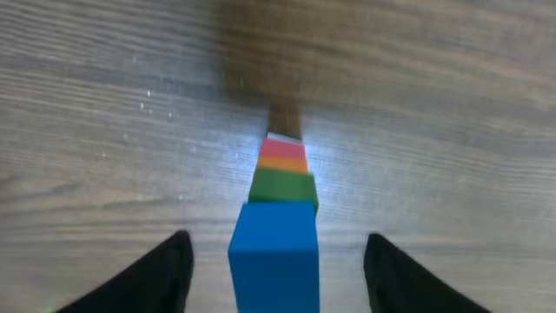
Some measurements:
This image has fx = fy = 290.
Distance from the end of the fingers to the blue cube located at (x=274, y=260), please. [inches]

0.4

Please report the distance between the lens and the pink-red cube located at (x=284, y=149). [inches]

6.7

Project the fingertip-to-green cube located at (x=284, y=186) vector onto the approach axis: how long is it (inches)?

1.3

